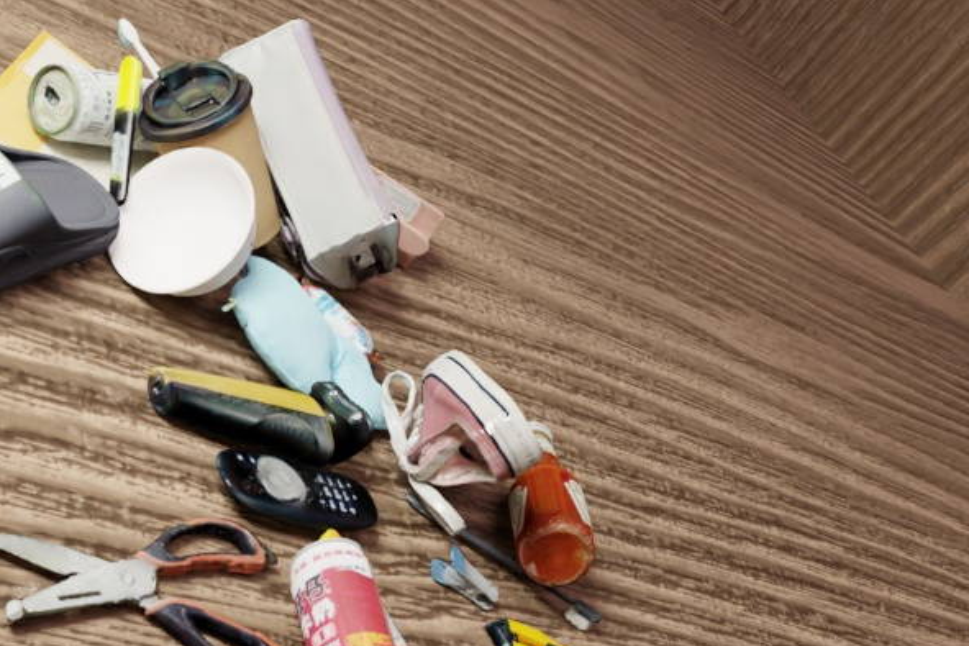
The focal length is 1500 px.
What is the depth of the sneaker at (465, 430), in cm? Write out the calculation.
Opposite edges: (399, 371), (497, 483)
Actual size across the line of sight ≈ 11.1 cm
Apparent size = sqrt((497 - 399)^2 + (483 - 371)^2) = 149 px
Depth = focal length * actual size / apparent size = 1500 * 11.1 / 149 = 111.7 cm
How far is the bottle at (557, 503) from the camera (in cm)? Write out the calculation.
Opposite edges: (536, 422), (561, 585)
Actual size across the line of sight ≈ 13.2 cm
Apparent size = sqrt((561 - 536)^2 + (585 - 422)^2) = 165 px
Depth = focal length * actual size / apparent size = 1500 * 13.2 / 165 = 120.0 cm
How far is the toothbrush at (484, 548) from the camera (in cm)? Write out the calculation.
Opposite edges: (409, 488), (593, 625)
Actual size across the line of sight ≈ 17.4 cm
Apparent size = sqrt((593 - 409)^2 + (625 - 488)^2) = 229 px
Depth = focal length * actual size / apparent size = 1500 * 17.4 / 229 = 114.0 cm
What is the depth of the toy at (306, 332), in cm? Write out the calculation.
Opposite edges: (230, 293), (382, 401)
Actual size across the line of sight ≈ 14.2 cm
Apparent size = sqrt((382 - 230)^2 + (401 - 293)^2) = 186 px
Depth = focal length * actual size / apparent size = 1500 * 14.2 / 186 = 114.5 cm
